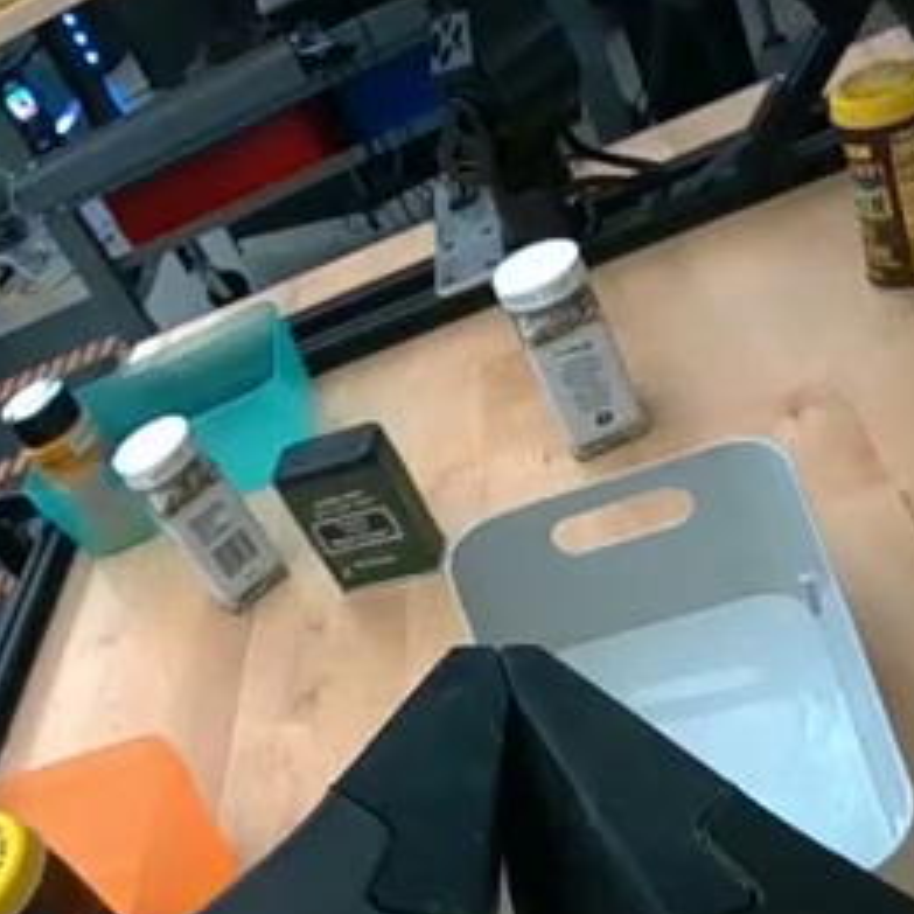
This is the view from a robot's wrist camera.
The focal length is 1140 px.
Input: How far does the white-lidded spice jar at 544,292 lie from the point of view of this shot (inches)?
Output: Roughly 21.4 inches.
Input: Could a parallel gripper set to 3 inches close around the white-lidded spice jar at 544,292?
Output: Yes
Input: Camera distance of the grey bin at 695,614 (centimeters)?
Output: I'd say 48.6 centimeters.
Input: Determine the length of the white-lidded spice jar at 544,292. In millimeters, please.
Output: Estimated 113 millimeters.
